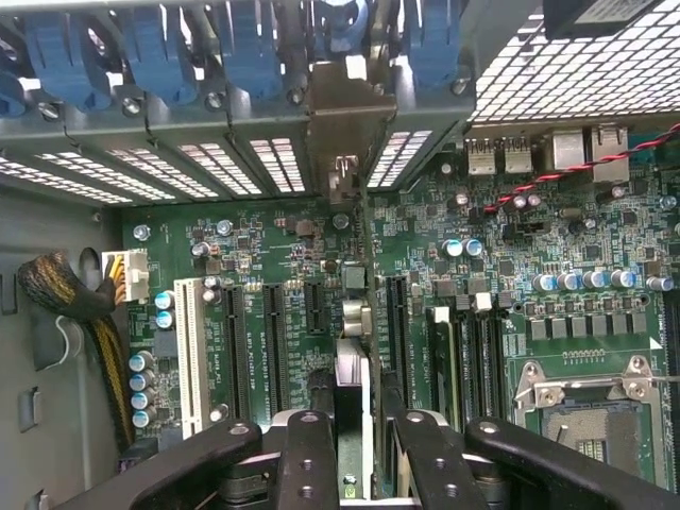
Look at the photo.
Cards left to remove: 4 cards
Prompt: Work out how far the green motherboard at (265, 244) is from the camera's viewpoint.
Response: 213 millimeters

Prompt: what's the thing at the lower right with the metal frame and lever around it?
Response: It's a CPU socket on the board.

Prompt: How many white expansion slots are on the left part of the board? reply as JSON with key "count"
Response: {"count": 1}

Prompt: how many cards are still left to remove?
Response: 4 cards

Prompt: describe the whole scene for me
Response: The camera looks into an open metal computer case with a green circuit board full of slots, capacitors and connectors. A dark gripper reaches in from the bottom and is at a card standing upright near the middle. Blue plastic latches line the top, and a bundle of cables runs down the left side.

